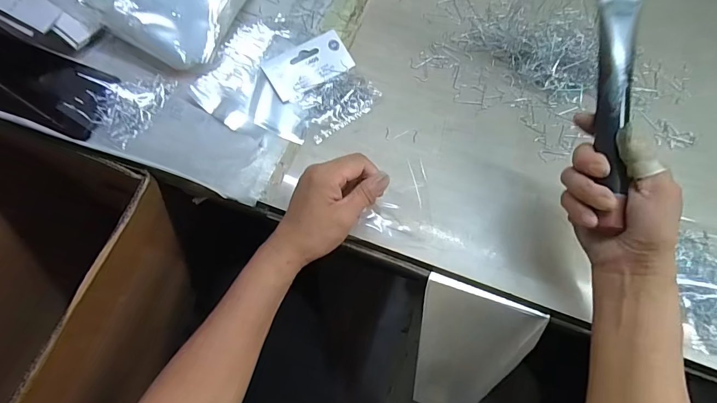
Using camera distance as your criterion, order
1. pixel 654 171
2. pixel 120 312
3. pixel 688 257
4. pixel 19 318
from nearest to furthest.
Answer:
pixel 654 171 → pixel 688 257 → pixel 120 312 → pixel 19 318

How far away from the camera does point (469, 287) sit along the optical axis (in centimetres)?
39.0

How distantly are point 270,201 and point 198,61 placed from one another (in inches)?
7.06

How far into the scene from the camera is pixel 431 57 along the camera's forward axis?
0.476 meters

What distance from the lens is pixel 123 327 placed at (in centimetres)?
44.3

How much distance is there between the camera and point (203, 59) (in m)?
0.437

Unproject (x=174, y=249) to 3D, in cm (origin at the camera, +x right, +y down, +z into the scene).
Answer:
(-23.0, 6.0, 49.0)

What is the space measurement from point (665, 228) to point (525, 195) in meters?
0.133

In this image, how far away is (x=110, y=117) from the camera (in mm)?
421

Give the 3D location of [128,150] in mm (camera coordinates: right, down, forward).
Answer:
(-240, -53, 410)

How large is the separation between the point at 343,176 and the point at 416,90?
0.173 meters

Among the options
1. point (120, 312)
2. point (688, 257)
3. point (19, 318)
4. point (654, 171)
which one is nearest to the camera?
point (654, 171)

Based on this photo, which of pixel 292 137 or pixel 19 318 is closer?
pixel 292 137

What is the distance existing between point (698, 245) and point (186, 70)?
0.560 m

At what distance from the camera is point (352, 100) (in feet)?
1.449

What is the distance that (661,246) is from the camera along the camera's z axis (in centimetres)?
29.3

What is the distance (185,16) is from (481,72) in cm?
34.1

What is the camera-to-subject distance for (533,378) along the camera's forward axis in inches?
30.11

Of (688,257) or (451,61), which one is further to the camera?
(451,61)

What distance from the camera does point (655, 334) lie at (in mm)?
297

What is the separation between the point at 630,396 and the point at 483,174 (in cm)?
22.6

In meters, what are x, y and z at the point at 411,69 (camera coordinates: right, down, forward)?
(0.063, -0.157, 0.467)

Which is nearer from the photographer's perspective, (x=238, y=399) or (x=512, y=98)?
(x=238, y=399)
